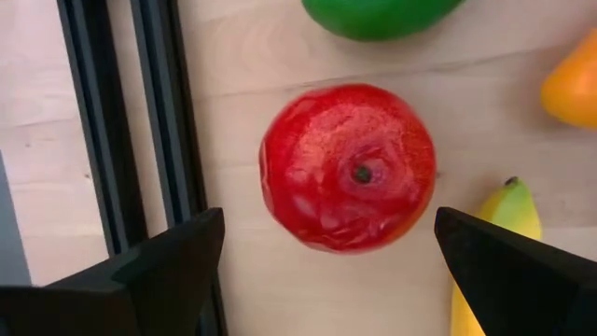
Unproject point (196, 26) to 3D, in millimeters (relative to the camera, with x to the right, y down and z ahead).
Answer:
(-66, -91, 189)

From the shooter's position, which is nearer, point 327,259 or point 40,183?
point 327,259

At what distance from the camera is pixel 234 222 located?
204 millimetres

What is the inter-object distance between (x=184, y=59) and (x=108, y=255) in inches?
5.68

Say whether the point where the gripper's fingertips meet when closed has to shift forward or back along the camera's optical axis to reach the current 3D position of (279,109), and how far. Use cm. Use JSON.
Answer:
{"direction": "forward", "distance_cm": 7.5}

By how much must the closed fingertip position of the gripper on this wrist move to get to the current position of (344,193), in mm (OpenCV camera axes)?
(6, -11, 0)

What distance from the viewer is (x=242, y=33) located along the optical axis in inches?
7.16

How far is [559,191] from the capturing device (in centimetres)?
15.6

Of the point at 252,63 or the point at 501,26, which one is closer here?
the point at 501,26

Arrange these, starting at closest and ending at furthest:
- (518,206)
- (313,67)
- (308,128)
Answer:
(308,128) → (518,206) → (313,67)

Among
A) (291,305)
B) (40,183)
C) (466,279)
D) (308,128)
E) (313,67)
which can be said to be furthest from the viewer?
(40,183)

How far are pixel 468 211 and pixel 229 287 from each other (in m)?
0.16

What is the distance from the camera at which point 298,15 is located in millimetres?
173

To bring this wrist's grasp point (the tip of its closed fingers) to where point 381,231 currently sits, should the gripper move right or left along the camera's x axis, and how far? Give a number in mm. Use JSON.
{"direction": "right", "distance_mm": 20}

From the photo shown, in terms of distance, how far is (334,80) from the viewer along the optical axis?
0.17m

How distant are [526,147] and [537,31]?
57mm

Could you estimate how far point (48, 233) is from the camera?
0.24m

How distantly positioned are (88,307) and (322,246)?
0.09 m

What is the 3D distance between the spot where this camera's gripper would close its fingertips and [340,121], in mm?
37

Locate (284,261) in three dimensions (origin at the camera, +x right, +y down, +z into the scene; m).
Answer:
(-0.011, 0.060, 0.199)

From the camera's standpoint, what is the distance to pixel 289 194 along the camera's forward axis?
11.2 cm

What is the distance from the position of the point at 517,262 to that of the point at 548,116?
0.12m

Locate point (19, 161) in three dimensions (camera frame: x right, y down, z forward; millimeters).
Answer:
(-223, -8, 236)

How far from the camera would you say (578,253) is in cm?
15.8

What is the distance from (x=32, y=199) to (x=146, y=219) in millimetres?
106

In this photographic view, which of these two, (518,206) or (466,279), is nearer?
(466,279)

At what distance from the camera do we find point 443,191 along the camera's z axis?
6.67 inches
